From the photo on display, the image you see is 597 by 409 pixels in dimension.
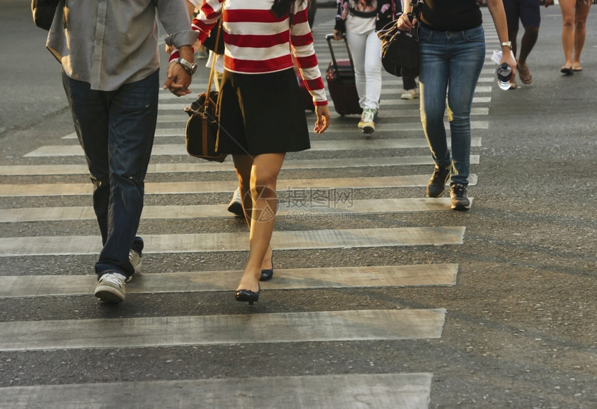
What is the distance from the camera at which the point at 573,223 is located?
1147 cm

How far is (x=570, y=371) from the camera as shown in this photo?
7219 millimetres

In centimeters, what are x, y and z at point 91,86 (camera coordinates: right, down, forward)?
(-102, -58, 870)

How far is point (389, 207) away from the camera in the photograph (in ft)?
41.1

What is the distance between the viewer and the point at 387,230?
1147 cm

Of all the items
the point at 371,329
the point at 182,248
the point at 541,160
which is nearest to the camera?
the point at 371,329

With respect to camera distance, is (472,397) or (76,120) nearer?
(472,397)

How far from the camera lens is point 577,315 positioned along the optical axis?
8.44 m

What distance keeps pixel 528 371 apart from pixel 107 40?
2.81 meters

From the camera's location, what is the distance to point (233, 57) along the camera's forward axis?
8734 millimetres

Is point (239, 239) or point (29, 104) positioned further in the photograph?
point (29, 104)

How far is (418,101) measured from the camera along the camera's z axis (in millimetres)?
21937

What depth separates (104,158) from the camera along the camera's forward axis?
9266 millimetres

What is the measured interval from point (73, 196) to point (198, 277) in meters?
3.85

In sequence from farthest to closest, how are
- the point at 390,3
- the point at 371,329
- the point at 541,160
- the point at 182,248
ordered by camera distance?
the point at 390,3, the point at 541,160, the point at 182,248, the point at 371,329

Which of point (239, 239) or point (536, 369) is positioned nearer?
point (536, 369)

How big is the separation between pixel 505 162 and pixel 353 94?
14.1ft

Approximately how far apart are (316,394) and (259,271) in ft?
6.49

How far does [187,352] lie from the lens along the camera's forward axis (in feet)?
25.5

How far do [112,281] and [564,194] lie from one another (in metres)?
5.08

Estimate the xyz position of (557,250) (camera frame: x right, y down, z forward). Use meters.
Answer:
(1.53, 0.27, 10.44)

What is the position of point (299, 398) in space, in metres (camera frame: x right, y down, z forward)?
(0.00, 0.75, 6.85)

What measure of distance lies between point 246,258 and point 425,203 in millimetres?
2564
